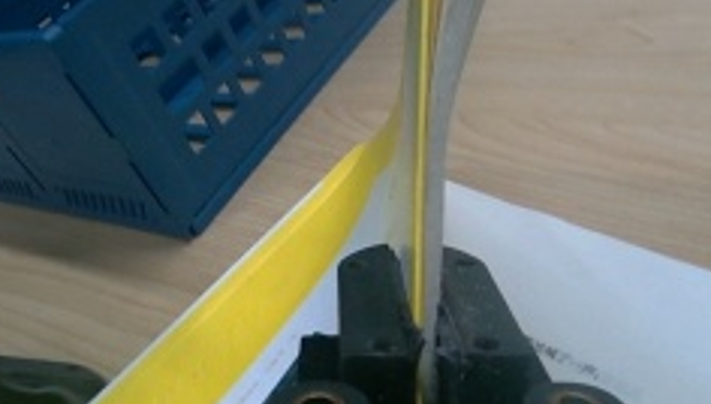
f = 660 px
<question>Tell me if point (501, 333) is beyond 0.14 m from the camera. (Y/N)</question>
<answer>N</answer>
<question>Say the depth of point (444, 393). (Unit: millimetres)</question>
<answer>About 78 mm from the camera.</answer>
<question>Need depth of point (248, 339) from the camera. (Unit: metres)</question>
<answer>I'd estimate 0.18 m.</answer>
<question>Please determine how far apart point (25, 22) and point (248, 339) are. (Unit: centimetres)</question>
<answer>The distance is about 18 cm.</answer>
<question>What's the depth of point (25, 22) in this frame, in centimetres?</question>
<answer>Point (25, 22) sits about 28 cm away.</answer>
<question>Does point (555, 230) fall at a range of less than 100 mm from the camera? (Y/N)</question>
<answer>N</answer>
